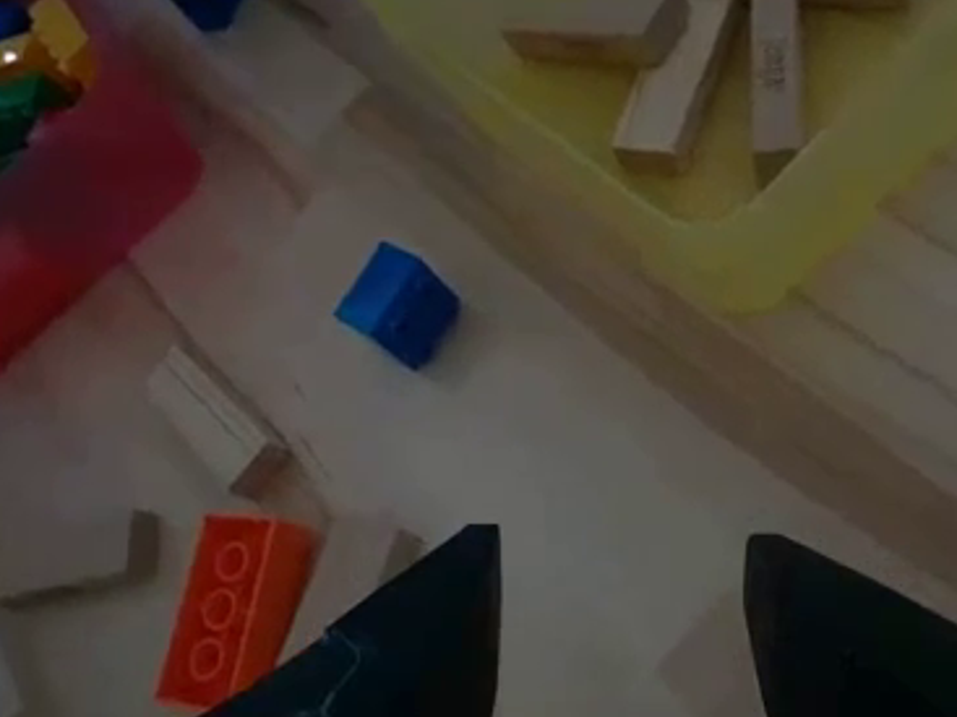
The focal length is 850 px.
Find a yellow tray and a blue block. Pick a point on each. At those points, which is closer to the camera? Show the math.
Yellow tray: at (906, 69), depth ≈ 21.7 cm
Blue block: at (397, 306), depth ≈ 28.7 cm
Comparison: 21.7 < 28.7
Closer to the camera: yellow tray
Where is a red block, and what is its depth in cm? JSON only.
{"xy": [251, 564], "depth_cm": 28.1}
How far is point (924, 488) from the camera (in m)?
0.24
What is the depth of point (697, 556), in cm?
25.2
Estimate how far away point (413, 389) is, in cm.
31.0
